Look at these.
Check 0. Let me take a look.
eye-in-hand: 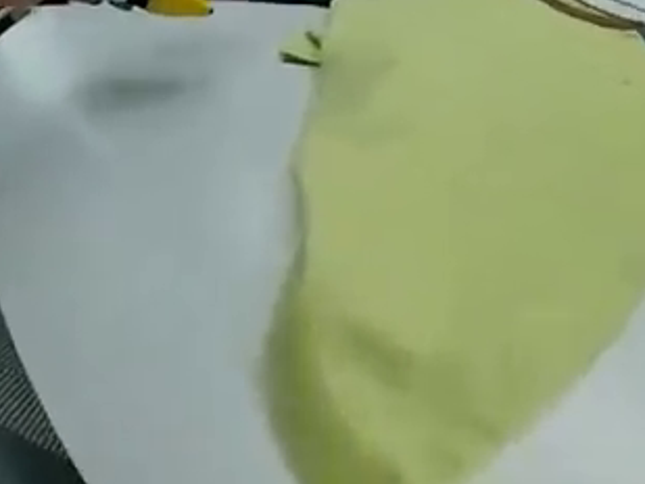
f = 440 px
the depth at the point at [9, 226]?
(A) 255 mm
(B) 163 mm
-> (A)
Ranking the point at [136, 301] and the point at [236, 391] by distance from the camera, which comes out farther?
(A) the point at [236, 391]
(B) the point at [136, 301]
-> (B)
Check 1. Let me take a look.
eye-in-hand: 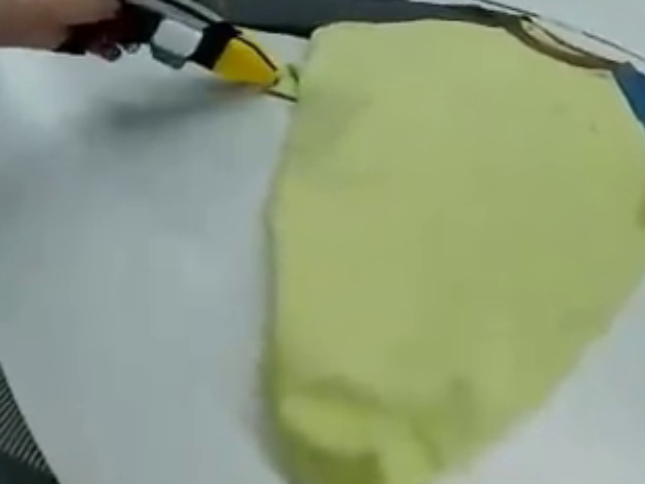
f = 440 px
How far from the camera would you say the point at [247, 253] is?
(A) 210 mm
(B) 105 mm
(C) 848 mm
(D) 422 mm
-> (A)
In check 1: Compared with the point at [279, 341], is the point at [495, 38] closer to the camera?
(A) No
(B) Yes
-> (A)
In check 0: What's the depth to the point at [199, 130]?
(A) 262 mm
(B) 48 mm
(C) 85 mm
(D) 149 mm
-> (A)
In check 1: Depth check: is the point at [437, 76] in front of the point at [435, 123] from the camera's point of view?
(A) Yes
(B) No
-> (B)
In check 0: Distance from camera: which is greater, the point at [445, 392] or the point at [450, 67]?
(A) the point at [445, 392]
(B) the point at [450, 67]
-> (B)
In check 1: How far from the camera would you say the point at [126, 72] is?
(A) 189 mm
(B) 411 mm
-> (B)
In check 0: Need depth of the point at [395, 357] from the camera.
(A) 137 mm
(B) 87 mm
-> (A)
